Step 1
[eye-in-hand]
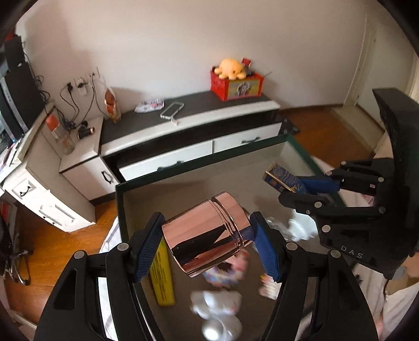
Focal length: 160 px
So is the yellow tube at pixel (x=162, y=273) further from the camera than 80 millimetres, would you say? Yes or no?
Yes.
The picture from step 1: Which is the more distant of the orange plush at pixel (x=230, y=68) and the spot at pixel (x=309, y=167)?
The orange plush at pixel (x=230, y=68).
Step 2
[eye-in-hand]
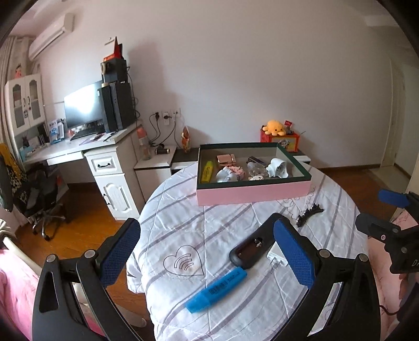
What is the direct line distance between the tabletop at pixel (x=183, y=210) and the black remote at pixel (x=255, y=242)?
169 millimetres.
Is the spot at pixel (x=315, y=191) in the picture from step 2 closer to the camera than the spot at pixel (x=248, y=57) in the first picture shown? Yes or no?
Yes.
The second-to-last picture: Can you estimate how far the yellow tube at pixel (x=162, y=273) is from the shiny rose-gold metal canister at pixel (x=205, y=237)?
118 millimetres.
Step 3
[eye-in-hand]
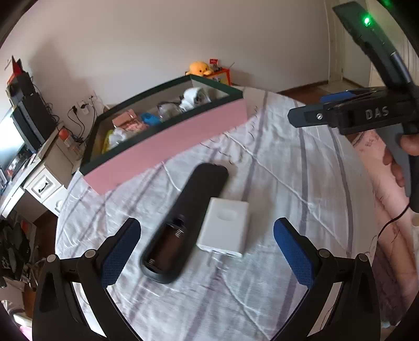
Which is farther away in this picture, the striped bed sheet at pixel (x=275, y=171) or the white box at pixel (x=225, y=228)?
The striped bed sheet.
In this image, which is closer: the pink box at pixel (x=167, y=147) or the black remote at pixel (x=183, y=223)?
The black remote.
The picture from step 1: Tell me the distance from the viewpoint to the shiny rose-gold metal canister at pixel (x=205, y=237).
89 millimetres.
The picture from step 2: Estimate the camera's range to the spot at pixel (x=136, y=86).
1199 millimetres.
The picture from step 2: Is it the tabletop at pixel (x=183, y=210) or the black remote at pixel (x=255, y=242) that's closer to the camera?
The black remote.
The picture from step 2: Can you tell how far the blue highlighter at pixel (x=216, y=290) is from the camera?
179 millimetres.
